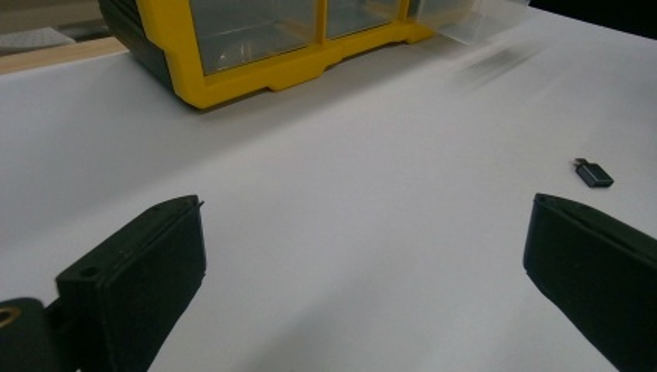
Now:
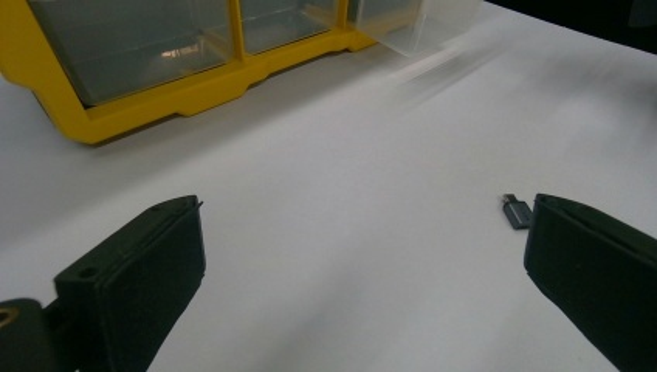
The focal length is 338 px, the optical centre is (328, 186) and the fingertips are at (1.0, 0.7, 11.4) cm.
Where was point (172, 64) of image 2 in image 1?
[260, 46]
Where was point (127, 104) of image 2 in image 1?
[232, 75]
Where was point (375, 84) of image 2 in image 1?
[435, 70]
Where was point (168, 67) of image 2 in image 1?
[257, 48]
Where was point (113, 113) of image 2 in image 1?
[223, 82]
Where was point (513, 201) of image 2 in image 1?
[585, 164]
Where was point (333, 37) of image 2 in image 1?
[396, 28]
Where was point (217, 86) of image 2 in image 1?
[301, 65]
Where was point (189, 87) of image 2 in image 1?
[281, 64]
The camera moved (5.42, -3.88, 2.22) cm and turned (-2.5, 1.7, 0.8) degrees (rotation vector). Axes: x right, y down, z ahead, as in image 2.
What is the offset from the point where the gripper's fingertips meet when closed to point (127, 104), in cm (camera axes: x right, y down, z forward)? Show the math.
In image 1: (232, 75)
Lens distortion: small
Without the rotation = (232, 75) rotated by (2.5, -1.7, -0.8) degrees = (218, 59)
Shift in x = 218 - 127 = 91 px
Pixels from centre = 218 - 328 = -110 px
Depth = (focal length · move right - pixels from centre · move ahead) / shift = (338 · 5.42 - (-110) · 2.22) / 91 = (1831.96 - (-244.2)) / 91 = 2076.16 / 91 = 22.8 cm
Right of the camera ≈ -13.8 cm
Down from the camera ≈ -5.5 cm
Offset = (right, down, depth) - fingertips = (-13.8, -5.5, 22.8) - (1.0, 0.7, 11.4) = (-14.8, -6.2, 11.4) cm
Would closing now pinch that exact spot? no
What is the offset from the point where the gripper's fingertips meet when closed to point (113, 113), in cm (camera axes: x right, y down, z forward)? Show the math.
In image 1: (223, 82)
Lens distortion: small
Without the rotation = (223, 82) rotated by (2.5, -1.7, -0.8) degrees = (209, 66)
Shift in x = 209 - 113 = 96 px
Pixels from centre = 209 - 328 = -119 px
Depth = (focal length · move right - pixels from centre · move ahead) / shift = (338 · 5.42 - (-119) · 2.22) / 96 = (1831.96 - (-264.18)) / 96 = 2096.14 / 96 = 21.8 cm
Right of the camera = (x - centre x) · depth / focal length = (113 - 328) · 21.8 / 338 = -13.9 cm
Down from the camera = (y - centre y) · depth / focal length = (113 - 186) · 21.8 / 338 = -4.7 cm
Offset = (right, down, depth) - fingertips = (-13.9, -4.7, 21.8) - (1.0, 0.7, 11.4) = (-14.9, -5.4, 10.4) cm
Would closing now pinch that exact spot? no
